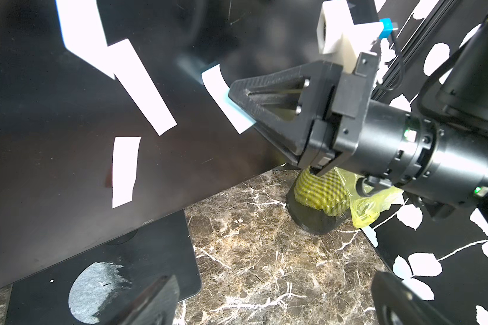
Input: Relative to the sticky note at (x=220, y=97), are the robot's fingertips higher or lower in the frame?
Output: Lower.
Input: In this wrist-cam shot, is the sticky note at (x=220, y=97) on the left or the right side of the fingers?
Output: Left.
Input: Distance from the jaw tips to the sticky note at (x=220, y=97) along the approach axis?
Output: About 14.0 centimeters.
